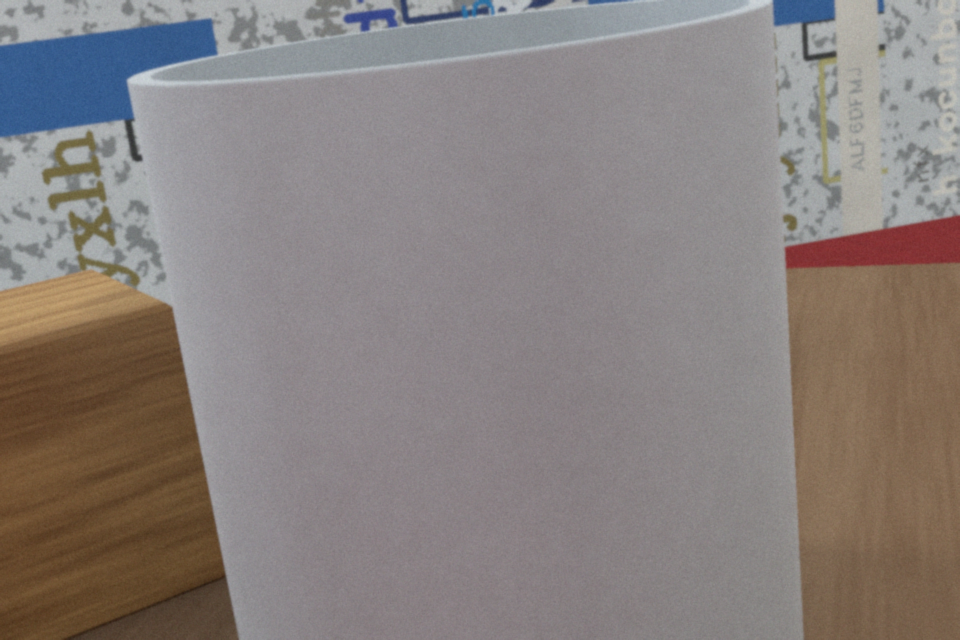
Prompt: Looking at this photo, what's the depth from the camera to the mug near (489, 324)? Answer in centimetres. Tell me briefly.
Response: 14.0 cm or so.

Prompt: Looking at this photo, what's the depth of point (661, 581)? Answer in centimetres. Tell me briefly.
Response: 15.5 cm or so.

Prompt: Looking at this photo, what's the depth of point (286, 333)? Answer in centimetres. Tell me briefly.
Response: 14.7 cm or so.

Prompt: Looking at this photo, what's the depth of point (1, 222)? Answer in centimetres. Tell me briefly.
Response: 61.7 cm or so.

